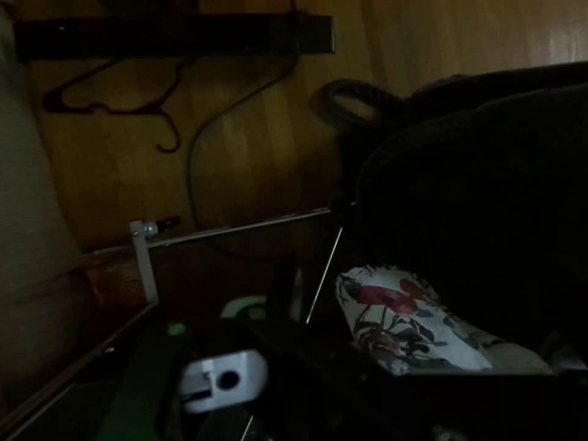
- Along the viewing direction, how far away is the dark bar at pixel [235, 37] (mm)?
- About 921 millimeters.
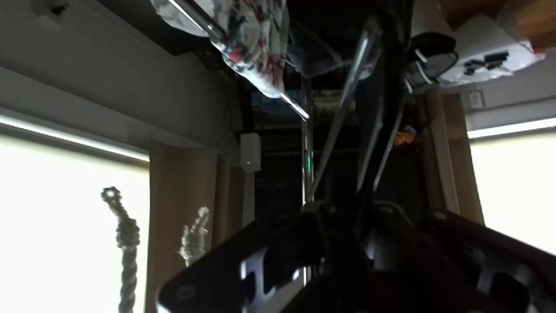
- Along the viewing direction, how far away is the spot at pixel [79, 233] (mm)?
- About 1067 millimeters.
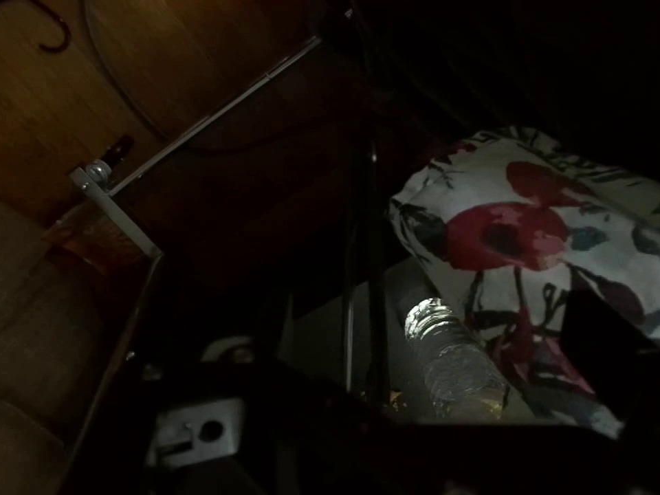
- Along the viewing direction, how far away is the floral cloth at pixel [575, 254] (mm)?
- About 217 millimeters.
